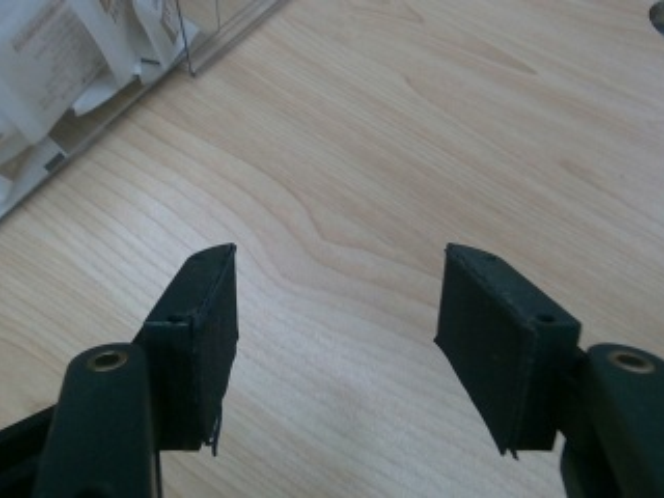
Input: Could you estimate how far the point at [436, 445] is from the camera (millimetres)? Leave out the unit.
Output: 164
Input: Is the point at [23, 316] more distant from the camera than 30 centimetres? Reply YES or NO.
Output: NO.
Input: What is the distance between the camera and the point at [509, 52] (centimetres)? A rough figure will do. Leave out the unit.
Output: 27
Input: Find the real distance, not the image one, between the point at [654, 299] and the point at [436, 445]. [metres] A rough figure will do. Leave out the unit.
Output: 0.12
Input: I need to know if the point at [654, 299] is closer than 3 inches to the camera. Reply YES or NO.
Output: NO.
